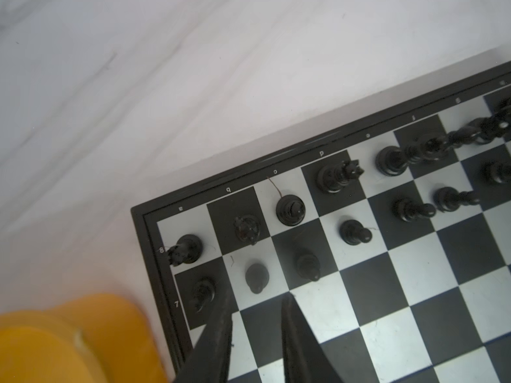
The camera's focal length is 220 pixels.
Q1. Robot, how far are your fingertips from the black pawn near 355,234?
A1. 0.08 meters

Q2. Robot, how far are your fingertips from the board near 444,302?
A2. 0.14 meters

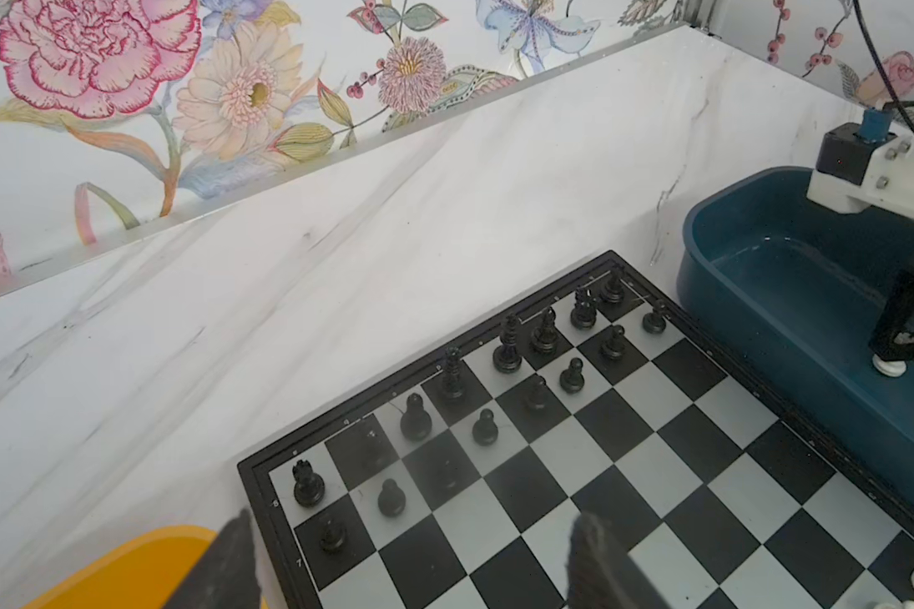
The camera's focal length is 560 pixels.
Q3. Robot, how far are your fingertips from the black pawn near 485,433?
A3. 0.26 meters

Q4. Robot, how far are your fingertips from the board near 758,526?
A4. 0.31 meters

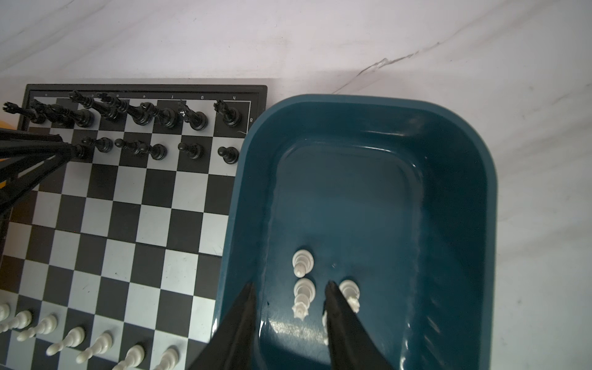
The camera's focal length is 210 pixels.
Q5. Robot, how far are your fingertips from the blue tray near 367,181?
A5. 0.13 meters

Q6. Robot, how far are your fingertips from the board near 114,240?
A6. 0.22 meters

